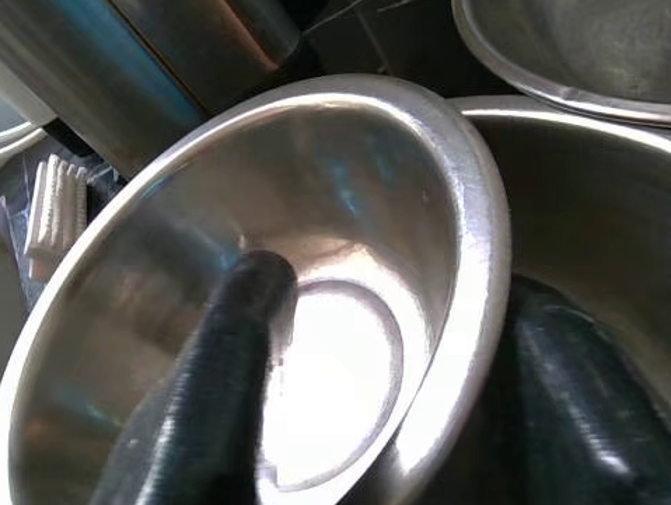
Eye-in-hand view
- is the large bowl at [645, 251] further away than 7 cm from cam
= Yes.
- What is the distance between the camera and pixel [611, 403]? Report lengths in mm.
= 62
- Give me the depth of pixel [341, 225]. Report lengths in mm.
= 145
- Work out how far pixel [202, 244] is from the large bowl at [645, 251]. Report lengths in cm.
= 10.9
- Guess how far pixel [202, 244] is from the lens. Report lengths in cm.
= 15.9
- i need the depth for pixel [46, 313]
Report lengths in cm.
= 14.4
